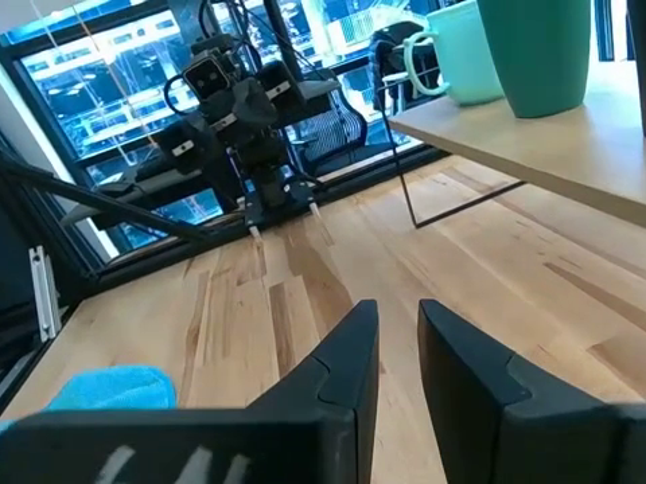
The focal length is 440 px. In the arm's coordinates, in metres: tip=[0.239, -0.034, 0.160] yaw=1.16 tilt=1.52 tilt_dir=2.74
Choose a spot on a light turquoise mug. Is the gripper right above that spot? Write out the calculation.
Light turquoise mug: pixel (470, 85)
Spot straight below the gripper: below the picture
Error right in the picture ≈ 0.104 m
Error up in the picture ≈ 0.366 m
Picture right, in the arm's axes = (cos(yaw), sin(yaw)) = (cos(1.16), sin(1.16)) = (0.399, 0.917)
Picture up, in the arm's axes = (-sin(yaw), cos(yaw)) = (-0.917, 0.399)
Move = error right × picture right + error up × picture up = 0.104 × (0.399, 0.917) + 0.366 × (-0.917, 0.399) = (-0.294, 0.241) m
Goal = tip + move = (0.239, -0.034) + (-0.294, 0.241) = (-0.055, 0.207) m
Length of the move = √((-0.294)² + 0.241²) = 0.380 m
Lined up (within 0.02 m)? 0.380 ≥ 0.02, so no
